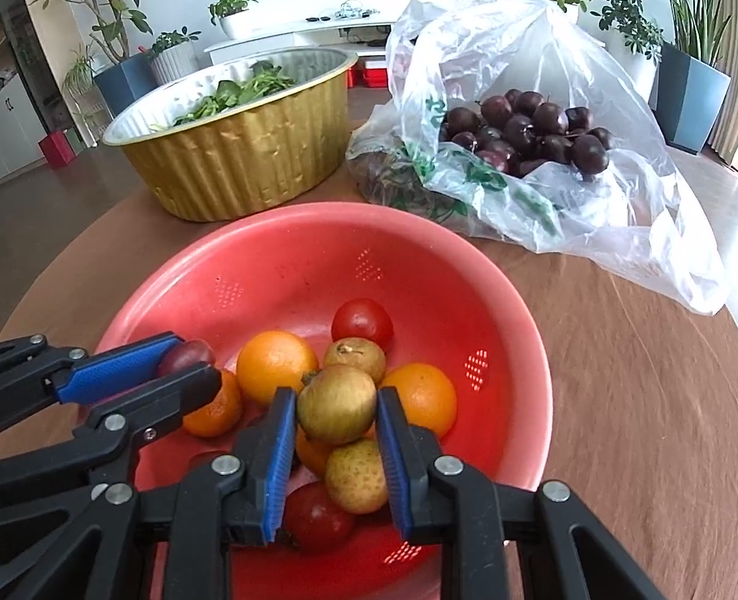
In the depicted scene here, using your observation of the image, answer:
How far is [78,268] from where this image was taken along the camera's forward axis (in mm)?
275

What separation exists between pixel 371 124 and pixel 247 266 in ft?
0.511

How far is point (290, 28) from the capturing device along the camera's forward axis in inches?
57.98

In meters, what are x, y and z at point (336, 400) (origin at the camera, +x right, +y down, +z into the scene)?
(-0.010, 0.031, 0.110)

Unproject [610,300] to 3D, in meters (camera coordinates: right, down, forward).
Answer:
(0.162, 0.000, 0.202)

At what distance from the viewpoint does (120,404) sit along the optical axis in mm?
93

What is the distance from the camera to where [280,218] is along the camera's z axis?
0.599 feet

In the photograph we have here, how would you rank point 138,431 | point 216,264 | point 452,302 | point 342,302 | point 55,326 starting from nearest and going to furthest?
point 138,431 → point 452,302 → point 216,264 → point 342,302 → point 55,326

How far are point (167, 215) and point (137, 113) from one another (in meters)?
0.126

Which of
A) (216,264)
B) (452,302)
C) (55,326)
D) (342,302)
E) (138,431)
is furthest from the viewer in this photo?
(55,326)

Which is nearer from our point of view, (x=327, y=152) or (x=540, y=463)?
(x=540, y=463)

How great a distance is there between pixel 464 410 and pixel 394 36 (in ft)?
0.848

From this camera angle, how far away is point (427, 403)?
0.453ft

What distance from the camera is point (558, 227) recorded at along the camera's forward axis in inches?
7.74

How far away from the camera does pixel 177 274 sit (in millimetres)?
169

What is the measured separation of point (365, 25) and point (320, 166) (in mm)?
1589

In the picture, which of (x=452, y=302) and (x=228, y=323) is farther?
(x=228, y=323)

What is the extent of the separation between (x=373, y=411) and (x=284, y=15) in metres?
2.208

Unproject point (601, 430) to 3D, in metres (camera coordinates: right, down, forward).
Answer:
(0.123, 0.066, 0.152)

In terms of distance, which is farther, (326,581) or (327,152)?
(327,152)

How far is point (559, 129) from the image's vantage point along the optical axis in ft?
0.758

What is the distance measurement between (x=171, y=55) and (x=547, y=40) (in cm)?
210.9

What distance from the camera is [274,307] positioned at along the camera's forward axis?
0.662 ft
